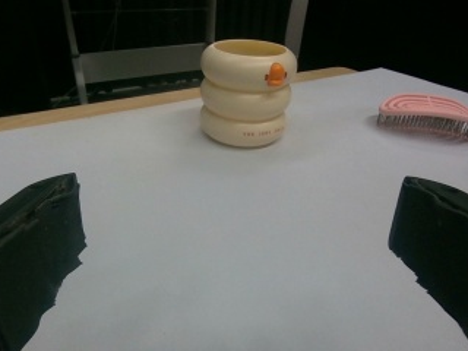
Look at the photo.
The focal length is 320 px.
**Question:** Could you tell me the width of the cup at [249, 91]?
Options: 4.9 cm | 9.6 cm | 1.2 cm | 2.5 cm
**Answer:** 9.6 cm

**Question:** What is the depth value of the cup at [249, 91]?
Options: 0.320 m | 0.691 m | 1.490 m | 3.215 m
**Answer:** 0.320 m

